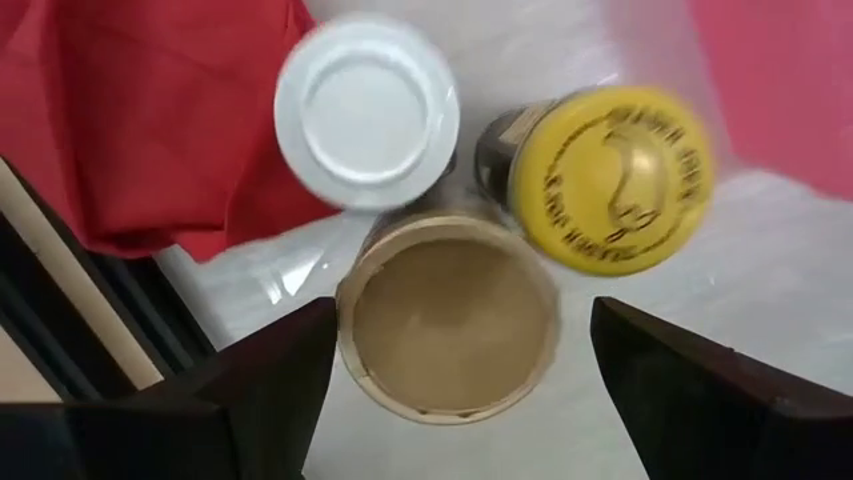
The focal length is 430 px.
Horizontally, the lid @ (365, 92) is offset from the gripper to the left.
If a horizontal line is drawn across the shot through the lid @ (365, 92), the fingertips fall below it.
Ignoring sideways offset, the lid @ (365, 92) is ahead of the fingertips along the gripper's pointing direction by 1.3 cm.
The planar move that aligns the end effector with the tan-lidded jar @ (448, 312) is 0.5 cm to the left and 0.0 cm up.
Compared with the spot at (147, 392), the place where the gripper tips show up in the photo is higher.
